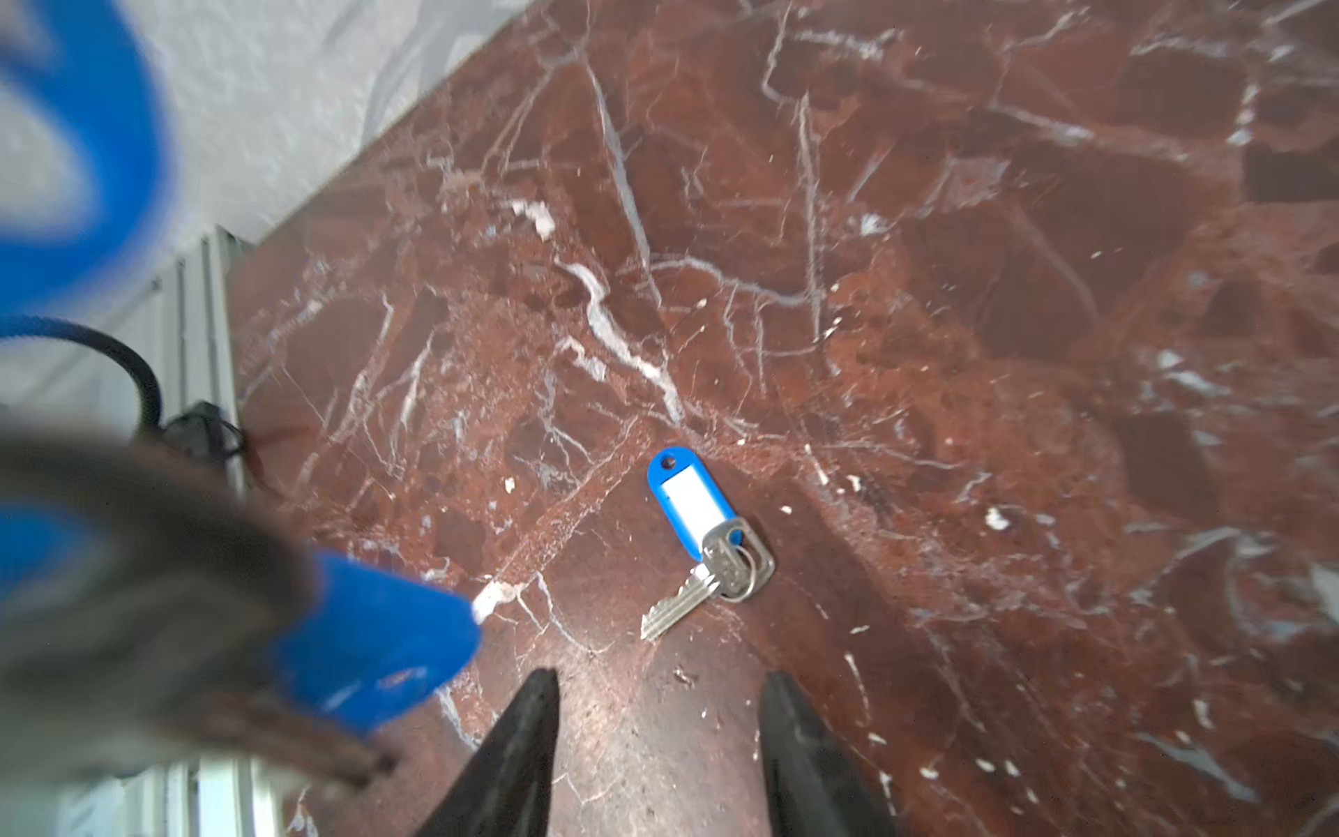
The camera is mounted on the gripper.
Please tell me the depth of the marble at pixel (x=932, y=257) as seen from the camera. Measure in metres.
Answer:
Estimated at 0.191 metres.
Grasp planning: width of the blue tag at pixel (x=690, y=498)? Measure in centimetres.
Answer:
The blue tag at pixel (x=690, y=498): about 2.2 centimetres.
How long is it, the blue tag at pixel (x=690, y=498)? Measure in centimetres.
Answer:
That's around 3.8 centimetres.
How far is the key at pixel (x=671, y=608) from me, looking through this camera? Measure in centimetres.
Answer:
It's roughly 17.1 centimetres from the lens.
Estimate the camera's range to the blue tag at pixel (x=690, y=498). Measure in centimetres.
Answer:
It's 18.3 centimetres away.
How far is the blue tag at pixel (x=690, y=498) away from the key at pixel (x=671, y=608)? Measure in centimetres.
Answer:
That's roughly 3.8 centimetres.
